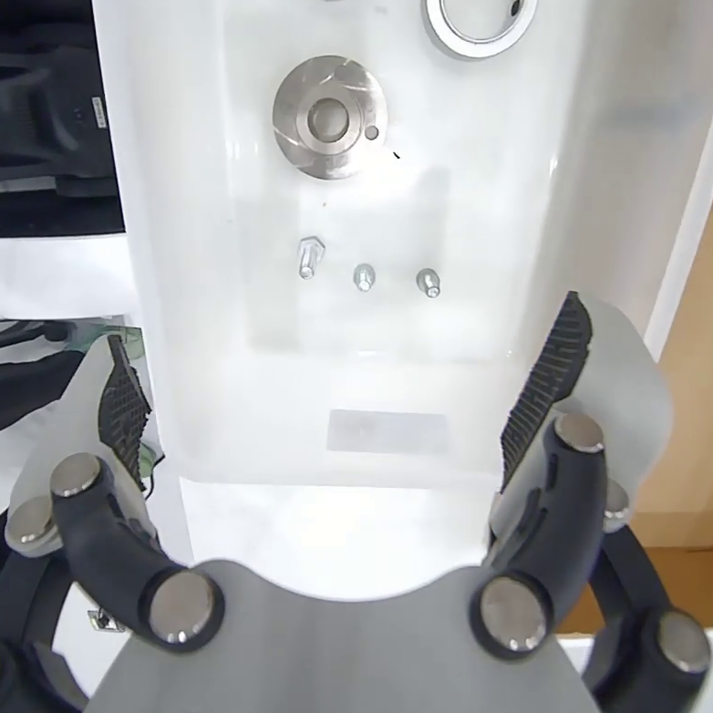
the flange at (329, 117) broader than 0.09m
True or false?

False.

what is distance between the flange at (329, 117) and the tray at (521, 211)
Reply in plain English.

The straight-line distance between the flange at (329, 117) and the tray at (521, 211) is 0.114m.

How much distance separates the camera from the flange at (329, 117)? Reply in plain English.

The depth at the flange at (329, 117) is 0.200m.

